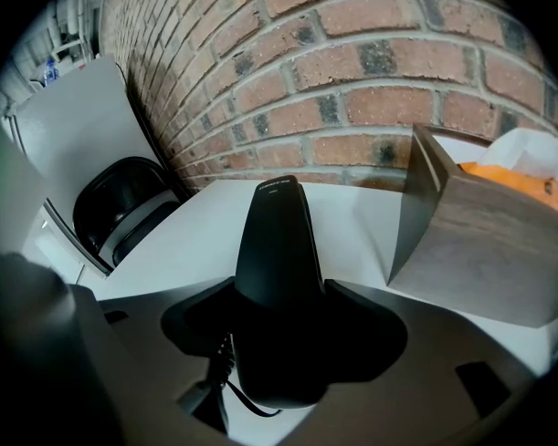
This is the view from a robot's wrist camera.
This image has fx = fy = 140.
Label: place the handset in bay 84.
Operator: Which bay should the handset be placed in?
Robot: Bay 84
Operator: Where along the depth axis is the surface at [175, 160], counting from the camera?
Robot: 21.5 in.
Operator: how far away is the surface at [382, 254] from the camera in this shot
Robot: 4.6 in.
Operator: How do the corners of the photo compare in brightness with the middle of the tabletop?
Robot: The corners are much darker than the middle of the tabletop.
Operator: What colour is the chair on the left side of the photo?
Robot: The chair is black.
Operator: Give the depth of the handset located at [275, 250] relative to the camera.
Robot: 4.1 in.
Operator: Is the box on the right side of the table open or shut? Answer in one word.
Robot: Open
